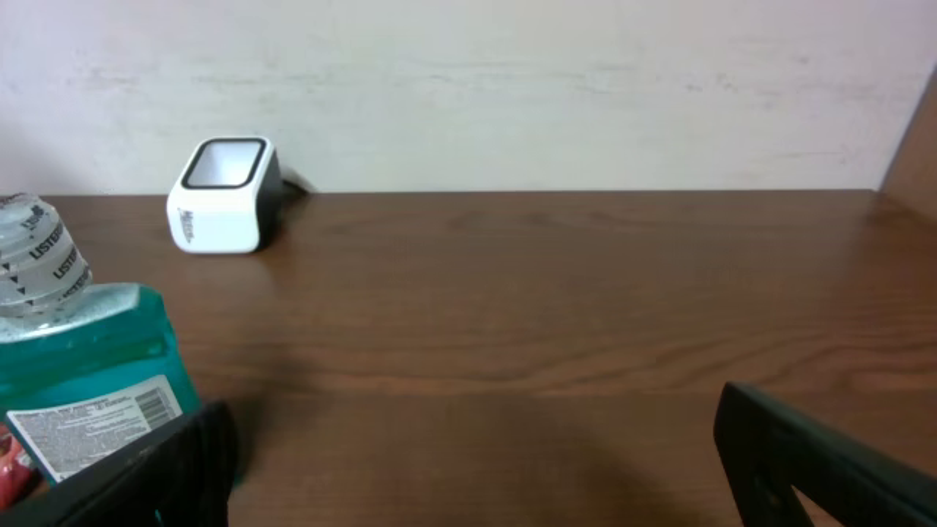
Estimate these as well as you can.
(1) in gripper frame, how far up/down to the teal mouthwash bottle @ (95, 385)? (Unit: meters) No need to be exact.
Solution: 0.05 m down
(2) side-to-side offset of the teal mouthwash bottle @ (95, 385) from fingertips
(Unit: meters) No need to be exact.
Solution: 0.15 m to the left
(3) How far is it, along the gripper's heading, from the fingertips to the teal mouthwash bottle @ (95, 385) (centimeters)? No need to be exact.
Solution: 8 cm
